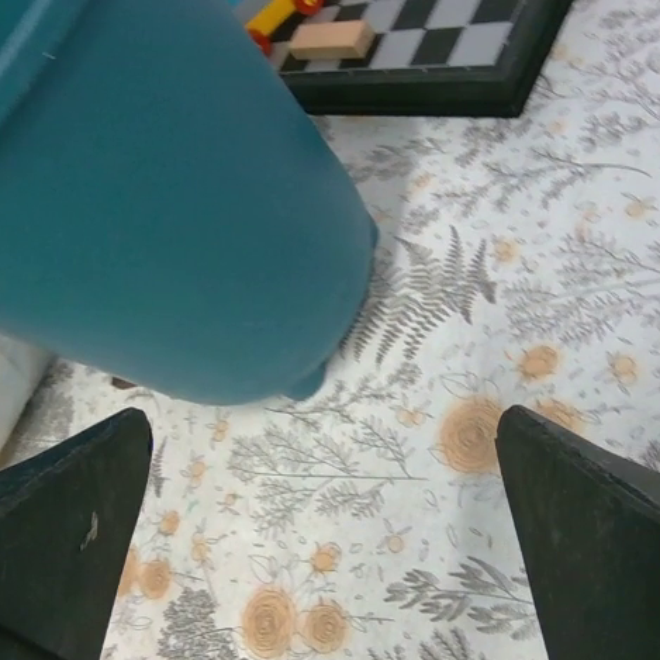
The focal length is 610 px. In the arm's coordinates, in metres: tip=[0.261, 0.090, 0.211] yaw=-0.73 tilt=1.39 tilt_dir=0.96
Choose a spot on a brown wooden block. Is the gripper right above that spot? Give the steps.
Brown wooden block: at (322, 41)
Spot straight below the gripper: (548, 541)
Offset right in the picture ≈ -0.103 m
Offset up in the picture ≈ 0.397 m
Picture right, in the arm's axes = (cos(yaw), sin(yaw)) = (cos(-0.73), sin(-0.73)) = (0.745, -0.667)
Picture up, in the arm's axes = (-sin(yaw), cos(yaw)) = (0.667, 0.745)
Move = offset right × picture right + offset up × picture up = -0.103 × (0.745, -0.667) + 0.397 × (0.667, 0.745) = (0.188, 0.364) m
New position = tip + move = (0.261, 0.090) + (0.188, 0.364) = (0.449, 0.454) m
Length of the move = √(0.188² + 0.364²) = 0.410 m
Lined up (within 0.02 m)? 0.410 ≥ 0.02, so no
